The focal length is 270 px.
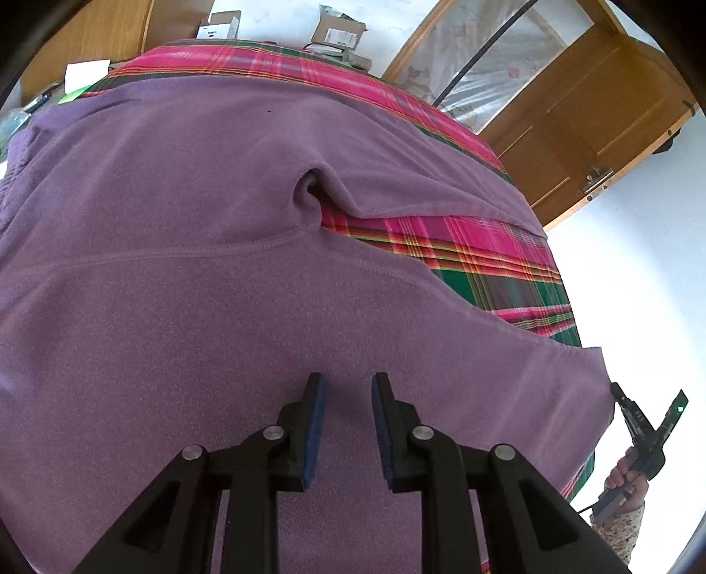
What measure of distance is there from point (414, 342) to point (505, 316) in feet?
0.450

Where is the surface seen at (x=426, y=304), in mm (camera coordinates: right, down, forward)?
(47, -3, 162)

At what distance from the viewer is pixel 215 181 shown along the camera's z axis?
131 millimetres

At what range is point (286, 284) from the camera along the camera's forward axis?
0.131 metres

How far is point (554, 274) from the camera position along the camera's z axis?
35.8 centimetres

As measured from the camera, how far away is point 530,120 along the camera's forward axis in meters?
1.001

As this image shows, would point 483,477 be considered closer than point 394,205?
Yes

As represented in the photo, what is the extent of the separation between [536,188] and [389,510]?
1.375m

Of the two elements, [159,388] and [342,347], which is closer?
[159,388]

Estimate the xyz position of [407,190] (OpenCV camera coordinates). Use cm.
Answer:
(4.7, -10.1, 21.0)

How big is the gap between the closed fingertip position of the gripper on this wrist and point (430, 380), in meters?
0.047

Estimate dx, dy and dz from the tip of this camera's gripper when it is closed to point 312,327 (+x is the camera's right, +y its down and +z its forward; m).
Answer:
(-0.019, -0.026, 0.000)

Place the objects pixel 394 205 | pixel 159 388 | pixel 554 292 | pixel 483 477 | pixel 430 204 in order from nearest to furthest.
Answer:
pixel 483 477 → pixel 159 388 → pixel 394 205 → pixel 430 204 → pixel 554 292

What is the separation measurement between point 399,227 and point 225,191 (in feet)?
0.428

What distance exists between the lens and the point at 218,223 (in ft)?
0.406

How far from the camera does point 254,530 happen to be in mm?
41

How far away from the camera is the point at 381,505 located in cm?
10.6

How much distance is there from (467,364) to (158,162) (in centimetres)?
23.5

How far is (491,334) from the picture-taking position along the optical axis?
188 millimetres

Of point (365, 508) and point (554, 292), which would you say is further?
point (554, 292)

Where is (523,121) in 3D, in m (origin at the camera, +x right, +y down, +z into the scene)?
(1.010, -1.104, 1.055)

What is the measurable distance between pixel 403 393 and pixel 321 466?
0.056 metres

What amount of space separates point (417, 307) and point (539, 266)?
0.301 metres

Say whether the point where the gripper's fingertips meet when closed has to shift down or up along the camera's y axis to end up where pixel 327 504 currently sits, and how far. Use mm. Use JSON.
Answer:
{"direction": "down", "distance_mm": 53}

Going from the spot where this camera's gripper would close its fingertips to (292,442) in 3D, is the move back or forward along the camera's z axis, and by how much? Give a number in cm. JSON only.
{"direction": "back", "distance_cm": 5.6}

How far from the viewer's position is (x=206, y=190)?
0.127 meters

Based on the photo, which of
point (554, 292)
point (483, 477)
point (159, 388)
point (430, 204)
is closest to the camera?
point (483, 477)
